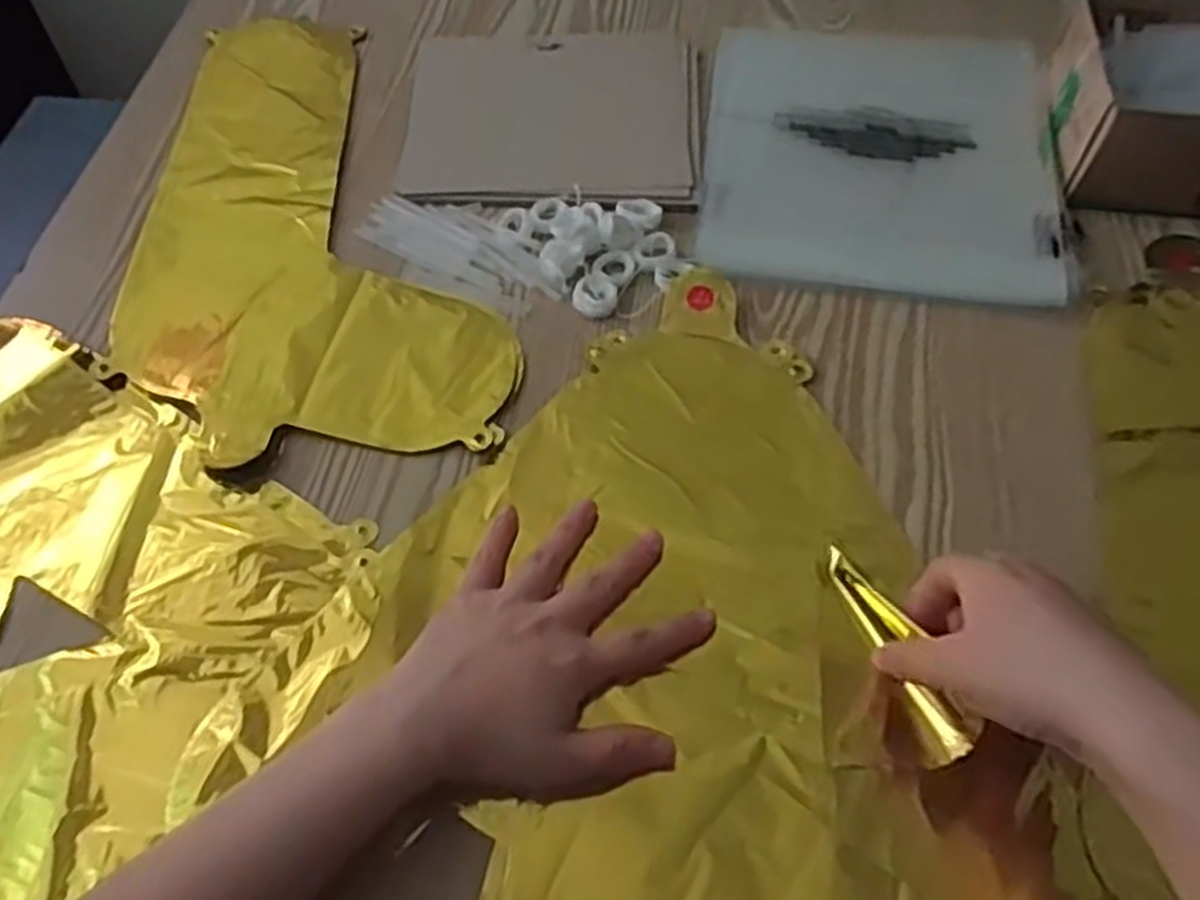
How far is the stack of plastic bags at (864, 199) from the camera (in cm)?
57.7
